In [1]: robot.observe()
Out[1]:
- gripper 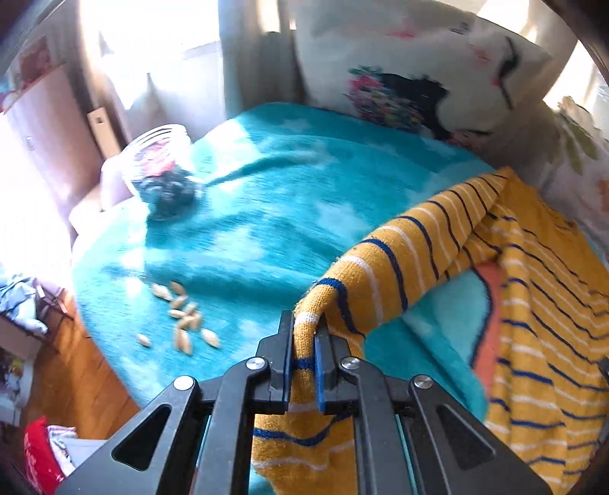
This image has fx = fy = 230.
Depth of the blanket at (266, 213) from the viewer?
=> The camera is separated from the blanket at (266, 213) by 225 millimetres.
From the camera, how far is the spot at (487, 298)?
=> The spot at (487, 298) is at a depth of 170 millimetres.
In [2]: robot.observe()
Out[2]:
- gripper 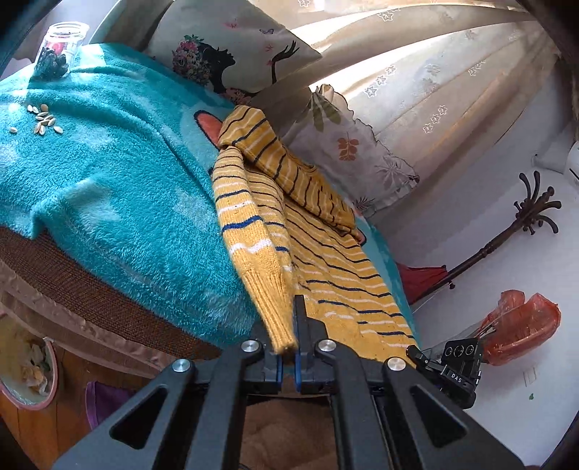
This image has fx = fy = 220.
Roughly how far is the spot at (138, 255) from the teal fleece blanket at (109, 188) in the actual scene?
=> The spot at (138, 255) and the teal fleece blanket at (109, 188) are 71 millimetres apart.
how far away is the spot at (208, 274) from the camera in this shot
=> From the viewpoint of this photo, the spot at (208, 274) is 186 millimetres away.
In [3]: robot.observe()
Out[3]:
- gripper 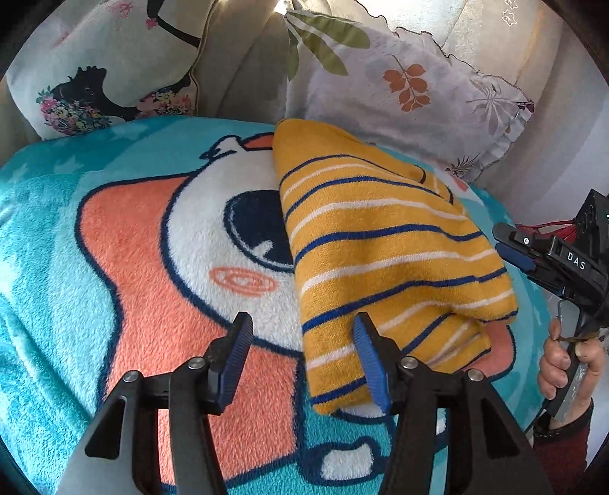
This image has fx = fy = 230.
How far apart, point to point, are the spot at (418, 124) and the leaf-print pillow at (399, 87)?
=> A string stretched from the spot at (418, 124) to the leaf-print pillow at (399, 87) would measure 75 millimetres.
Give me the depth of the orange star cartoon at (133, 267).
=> The z-distance from the camera to the orange star cartoon at (133, 267) is 143 millimetres.
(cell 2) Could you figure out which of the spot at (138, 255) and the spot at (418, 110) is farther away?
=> Of the pair the spot at (138, 255) and the spot at (418, 110), the one farther out is the spot at (418, 110).
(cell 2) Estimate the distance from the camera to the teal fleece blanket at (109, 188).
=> The teal fleece blanket at (109, 188) sits 146 millimetres from the camera.
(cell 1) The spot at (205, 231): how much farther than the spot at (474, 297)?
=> The spot at (205, 231) is farther from the camera than the spot at (474, 297) by 46 millimetres.
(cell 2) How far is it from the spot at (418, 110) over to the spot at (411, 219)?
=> The estimated distance from the spot at (411, 219) to the spot at (418, 110) is 458 millimetres.
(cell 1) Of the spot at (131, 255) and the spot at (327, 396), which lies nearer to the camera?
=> When the spot at (131, 255) and the spot at (327, 396) are compared by distance to the camera, the closer is the spot at (327, 396).
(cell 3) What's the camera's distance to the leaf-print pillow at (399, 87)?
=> Relative to the camera, the leaf-print pillow at (399, 87) sits at a depth of 238 millimetres.
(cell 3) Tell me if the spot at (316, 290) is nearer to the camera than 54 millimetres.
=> No.
